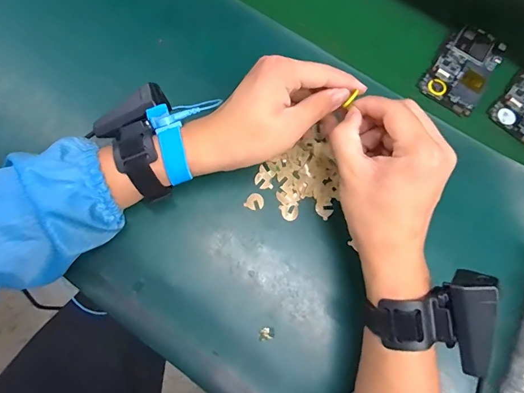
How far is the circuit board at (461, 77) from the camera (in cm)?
45.1
